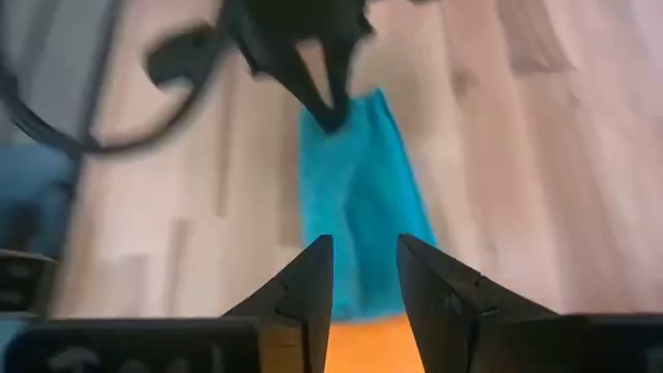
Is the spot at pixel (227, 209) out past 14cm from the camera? Yes.
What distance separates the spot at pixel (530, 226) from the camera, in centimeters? 21.2
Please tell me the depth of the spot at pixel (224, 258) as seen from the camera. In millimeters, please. 251
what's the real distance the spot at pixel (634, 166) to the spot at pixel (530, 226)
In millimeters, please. 76
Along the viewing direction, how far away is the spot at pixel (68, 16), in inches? 15.2
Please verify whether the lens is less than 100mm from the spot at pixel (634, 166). No.
